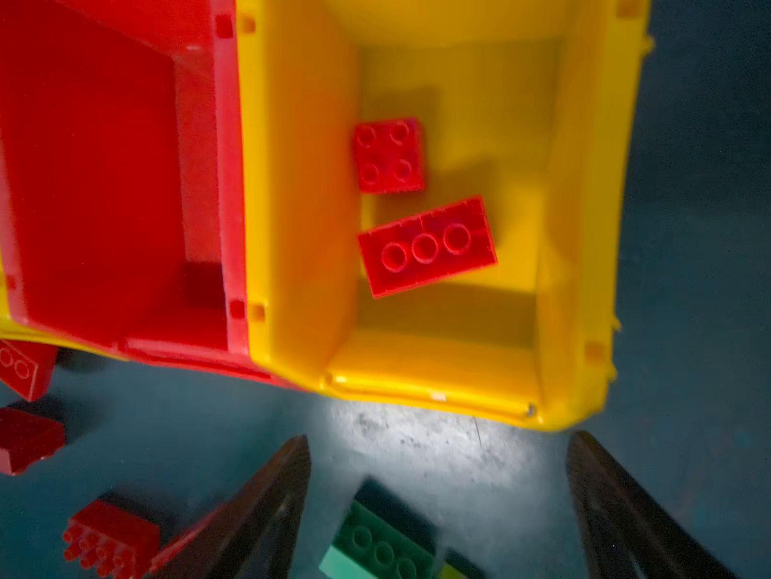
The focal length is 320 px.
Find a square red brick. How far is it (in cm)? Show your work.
Pixel: (389, 156)
Opposite edges: (355, 159), (422, 153)
Size in the image = √((422 - 355)² + (159 - 153)²) = 67 px
Real size ≈ 3.3 cm
Distance = focal length × real size / size in the image = 320 × 3.3 / 67 = 15.8 cm
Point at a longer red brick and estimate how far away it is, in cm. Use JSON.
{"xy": [427, 245], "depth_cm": 15.3}
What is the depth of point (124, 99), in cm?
16.3
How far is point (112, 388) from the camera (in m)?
0.246
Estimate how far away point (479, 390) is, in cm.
13.9
